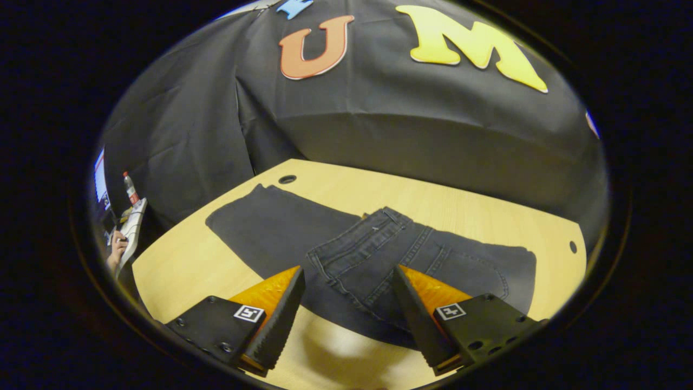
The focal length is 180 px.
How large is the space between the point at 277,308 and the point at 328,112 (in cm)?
49.0

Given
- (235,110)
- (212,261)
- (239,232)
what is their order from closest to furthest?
(212,261) < (239,232) < (235,110)

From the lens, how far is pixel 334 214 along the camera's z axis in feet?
0.984

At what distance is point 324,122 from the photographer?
455 millimetres

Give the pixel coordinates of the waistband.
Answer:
(347, 241)

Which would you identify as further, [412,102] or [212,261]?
[412,102]

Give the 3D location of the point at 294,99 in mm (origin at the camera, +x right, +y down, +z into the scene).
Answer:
(-175, -375, 469)

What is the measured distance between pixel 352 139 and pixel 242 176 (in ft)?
2.215

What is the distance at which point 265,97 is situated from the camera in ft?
1.698

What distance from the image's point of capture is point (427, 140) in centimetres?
34.1

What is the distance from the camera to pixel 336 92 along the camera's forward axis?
0.388m

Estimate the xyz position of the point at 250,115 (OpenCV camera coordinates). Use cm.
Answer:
(-42.6, -42.0, 59.4)

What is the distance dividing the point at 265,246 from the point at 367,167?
0.365 metres

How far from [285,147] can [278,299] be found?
0.684 meters

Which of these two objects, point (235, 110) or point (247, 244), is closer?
point (247, 244)

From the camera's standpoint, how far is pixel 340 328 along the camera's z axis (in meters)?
0.131

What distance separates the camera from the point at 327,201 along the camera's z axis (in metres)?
0.353

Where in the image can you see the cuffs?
(259, 195)

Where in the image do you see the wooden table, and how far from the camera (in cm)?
(476, 216), 27.2 cm

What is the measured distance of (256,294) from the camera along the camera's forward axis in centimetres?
8.8
